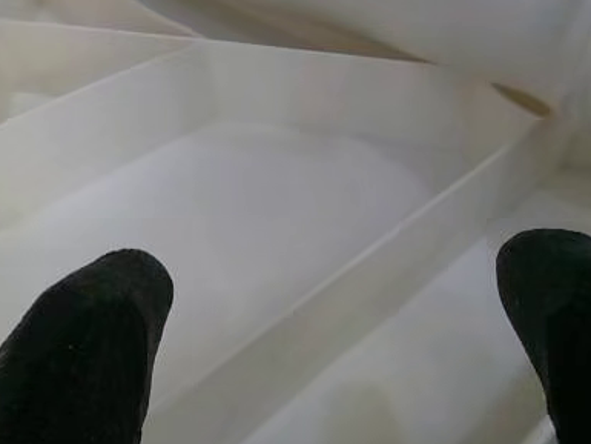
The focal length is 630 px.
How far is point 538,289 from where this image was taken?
0.088 metres

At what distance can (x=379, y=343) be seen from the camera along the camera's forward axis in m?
0.157

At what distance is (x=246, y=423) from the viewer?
142 millimetres

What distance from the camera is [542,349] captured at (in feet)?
0.284

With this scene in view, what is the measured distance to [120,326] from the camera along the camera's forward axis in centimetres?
8.0

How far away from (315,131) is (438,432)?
0.124 metres

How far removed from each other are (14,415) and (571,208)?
165 millimetres

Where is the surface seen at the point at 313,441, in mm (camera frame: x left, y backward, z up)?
(-4, -141, -48)

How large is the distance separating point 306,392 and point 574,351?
8.2 centimetres

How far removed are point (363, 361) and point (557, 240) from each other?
0.243ft

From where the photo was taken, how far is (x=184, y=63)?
0.224 meters

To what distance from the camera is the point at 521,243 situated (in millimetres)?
97

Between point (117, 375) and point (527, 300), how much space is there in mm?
57

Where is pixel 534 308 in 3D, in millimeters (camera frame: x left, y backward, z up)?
(-33, -88, -12)

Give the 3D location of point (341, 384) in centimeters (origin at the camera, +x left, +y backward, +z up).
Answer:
(-1.1, -15.0, -3.8)

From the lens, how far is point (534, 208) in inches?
7.36

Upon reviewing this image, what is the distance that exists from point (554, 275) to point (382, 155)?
0.442ft

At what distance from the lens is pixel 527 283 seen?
9.2cm
